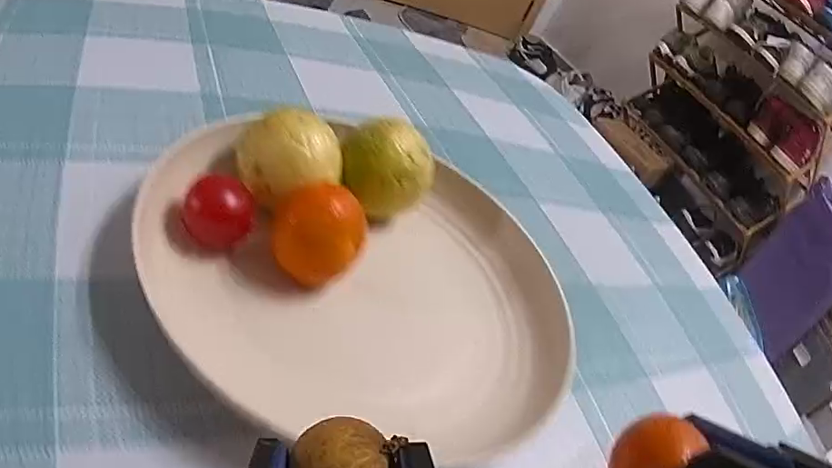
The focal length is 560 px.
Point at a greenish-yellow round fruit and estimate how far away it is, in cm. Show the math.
Pixel: (390, 166)
Opposite edges: (360, 123), (412, 207)
Size in pixels = sqrt((412 - 360)**2 + (207 - 123)**2) = 99 px
Physical size ~ 4.8 cm
Depth = focal length * physical size / size in pixels = 560 * 4.8 / 99 = 27.2 cm
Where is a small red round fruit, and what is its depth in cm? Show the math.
Pixel: (219, 210)
Opposite edges: (192, 242), (243, 184)
Size in pixels = sqrt((243 - 192)**2 + (242 - 184)**2) = 77 px
Physical size ~ 3.2 cm
Depth = focal length * physical size / size in pixels = 560 * 3.2 / 77 = 23.3 cm
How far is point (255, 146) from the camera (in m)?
0.24
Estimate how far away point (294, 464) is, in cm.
11.8
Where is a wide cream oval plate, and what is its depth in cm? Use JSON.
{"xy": [449, 334], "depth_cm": 25.6}
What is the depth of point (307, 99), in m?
0.36
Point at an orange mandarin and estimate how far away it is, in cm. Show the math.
Pixel: (319, 234)
Opposite edges: (271, 258), (361, 208)
Size in pixels = sqrt((361 - 271)**2 + (258 - 208)**2) = 103 px
Physical size ~ 4.2 cm
Depth = focal length * physical size / size in pixels = 560 * 4.2 / 103 = 22.8 cm
